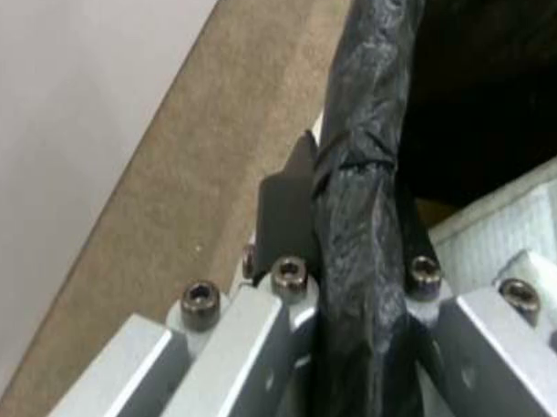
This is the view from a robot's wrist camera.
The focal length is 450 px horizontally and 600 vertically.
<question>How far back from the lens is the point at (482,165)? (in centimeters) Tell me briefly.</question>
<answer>The depth is 21.9 cm.</answer>
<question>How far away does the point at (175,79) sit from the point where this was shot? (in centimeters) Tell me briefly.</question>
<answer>It's 63.9 cm away.</answer>
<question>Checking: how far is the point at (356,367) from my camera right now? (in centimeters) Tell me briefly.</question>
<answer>The camera is 8.8 cm from the point at (356,367).</answer>
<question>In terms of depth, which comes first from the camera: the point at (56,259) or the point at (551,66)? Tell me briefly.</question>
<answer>It's the point at (551,66).</answer>
